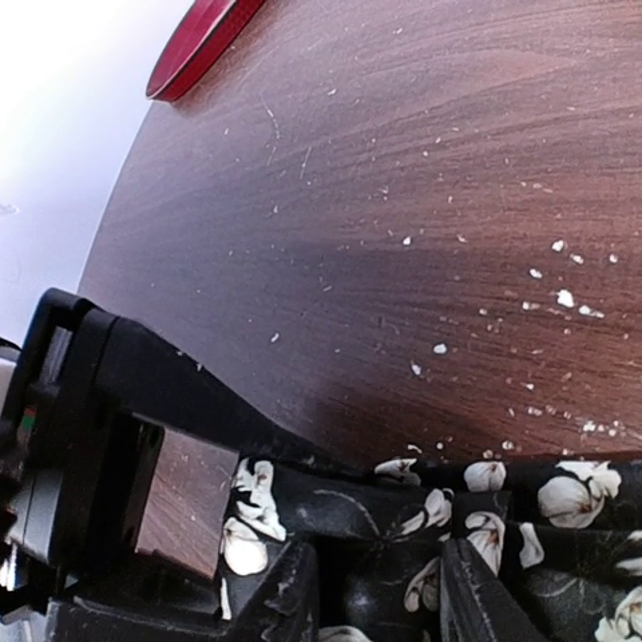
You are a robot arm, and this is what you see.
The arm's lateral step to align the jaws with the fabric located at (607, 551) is 5 centimeters to the right.
